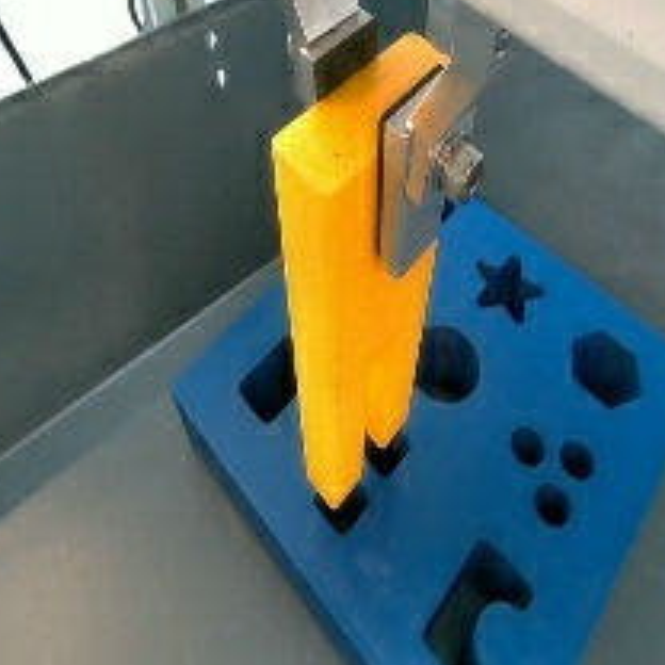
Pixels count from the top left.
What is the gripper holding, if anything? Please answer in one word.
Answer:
Block
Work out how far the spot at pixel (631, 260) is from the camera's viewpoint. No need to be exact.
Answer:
around 35 centimeters
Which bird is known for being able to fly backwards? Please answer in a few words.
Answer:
The hummingbird
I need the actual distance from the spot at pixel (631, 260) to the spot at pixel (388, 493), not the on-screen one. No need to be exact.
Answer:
around 24 centimeters
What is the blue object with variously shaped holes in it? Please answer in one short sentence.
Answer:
It is a shape-sorting board with cut-outs for matching pieces.
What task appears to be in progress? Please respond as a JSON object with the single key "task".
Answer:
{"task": "inserting a two-pronged piece into matching holes"}
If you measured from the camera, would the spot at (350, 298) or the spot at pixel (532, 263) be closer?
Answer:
the spot at (350, 298)
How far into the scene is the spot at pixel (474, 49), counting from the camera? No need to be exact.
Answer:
around 10 centimeters
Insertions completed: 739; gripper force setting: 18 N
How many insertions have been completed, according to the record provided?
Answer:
739 insertions
